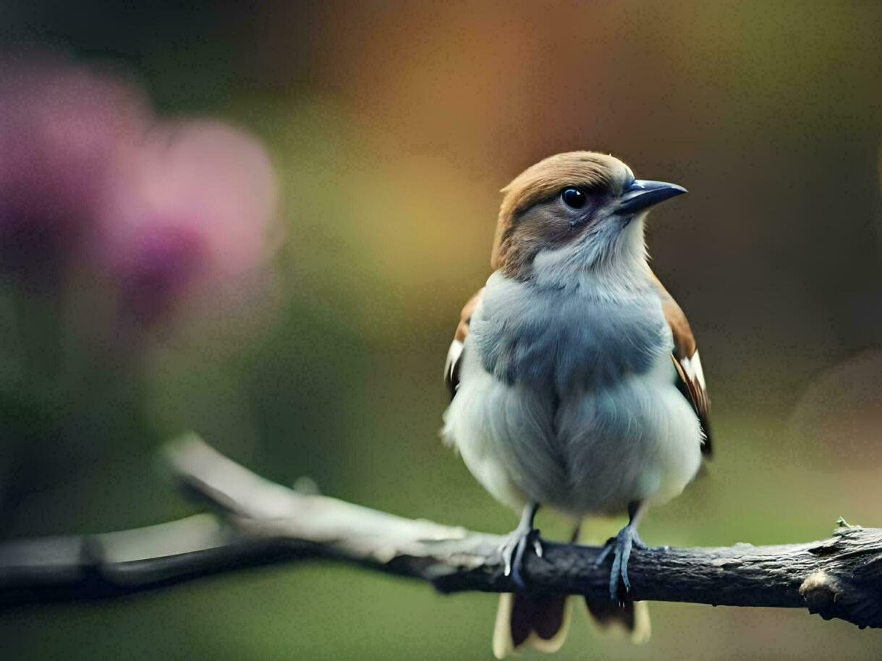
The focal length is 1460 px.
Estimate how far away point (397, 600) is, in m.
0.387
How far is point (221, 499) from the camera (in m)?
0.357
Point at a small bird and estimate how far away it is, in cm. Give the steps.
Pixel: (574, 376)
Edge pixels: (553, 648), (583, 151)
Span in the image = sqrt((583 - 553)^2 + (648 - 151)^2) = 498 px
Physical span: about 11.5 cm
Depth = focal length * physical span / span in the image = 1460 * 11.5 / 498 = 33.7 cm
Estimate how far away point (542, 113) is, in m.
0.398
